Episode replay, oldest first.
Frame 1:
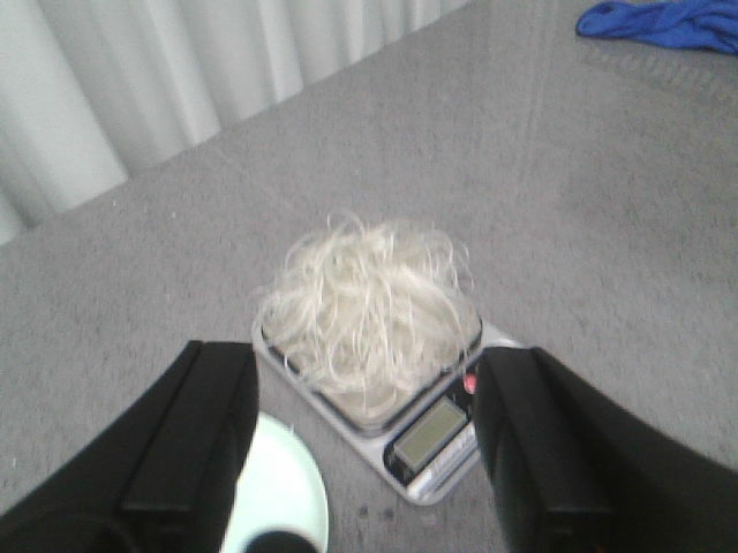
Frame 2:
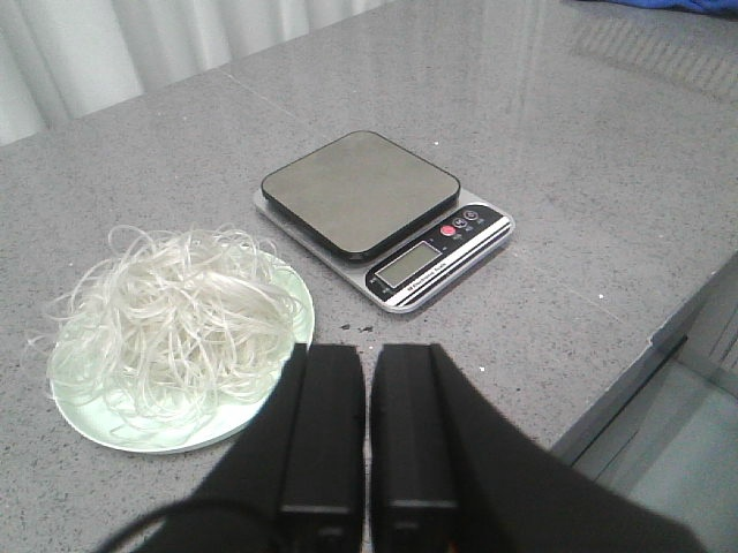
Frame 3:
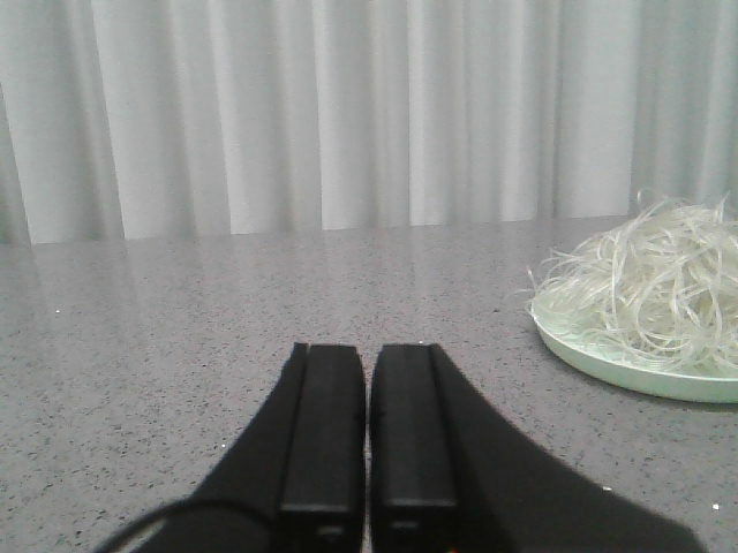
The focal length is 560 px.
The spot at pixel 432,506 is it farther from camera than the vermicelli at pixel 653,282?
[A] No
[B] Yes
A
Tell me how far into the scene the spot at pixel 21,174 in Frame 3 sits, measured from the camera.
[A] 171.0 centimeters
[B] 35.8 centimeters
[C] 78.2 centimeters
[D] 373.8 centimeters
C
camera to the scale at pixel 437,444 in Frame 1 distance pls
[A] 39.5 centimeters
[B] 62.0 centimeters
A
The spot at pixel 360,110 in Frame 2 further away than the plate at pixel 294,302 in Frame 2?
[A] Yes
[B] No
A
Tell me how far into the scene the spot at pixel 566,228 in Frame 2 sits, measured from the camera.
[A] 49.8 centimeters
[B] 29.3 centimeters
A
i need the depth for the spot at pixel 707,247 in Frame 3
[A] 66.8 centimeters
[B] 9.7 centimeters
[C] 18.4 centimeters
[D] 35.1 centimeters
D
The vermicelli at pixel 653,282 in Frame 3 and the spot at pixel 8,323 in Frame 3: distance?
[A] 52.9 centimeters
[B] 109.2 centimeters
A
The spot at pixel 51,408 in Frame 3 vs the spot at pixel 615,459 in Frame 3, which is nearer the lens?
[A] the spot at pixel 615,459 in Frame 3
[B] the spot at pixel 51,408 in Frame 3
A
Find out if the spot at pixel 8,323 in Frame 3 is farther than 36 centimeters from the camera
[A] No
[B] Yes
B
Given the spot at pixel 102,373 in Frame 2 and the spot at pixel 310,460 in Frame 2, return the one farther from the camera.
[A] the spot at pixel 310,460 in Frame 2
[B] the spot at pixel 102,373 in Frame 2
B
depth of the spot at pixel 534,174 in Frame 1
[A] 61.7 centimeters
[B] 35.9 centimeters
A
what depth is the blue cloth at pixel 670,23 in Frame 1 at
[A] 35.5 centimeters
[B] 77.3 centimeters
B
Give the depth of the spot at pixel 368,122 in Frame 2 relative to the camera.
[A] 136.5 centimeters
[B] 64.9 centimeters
B
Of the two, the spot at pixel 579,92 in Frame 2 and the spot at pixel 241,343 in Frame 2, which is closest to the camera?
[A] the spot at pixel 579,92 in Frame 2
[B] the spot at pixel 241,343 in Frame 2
B
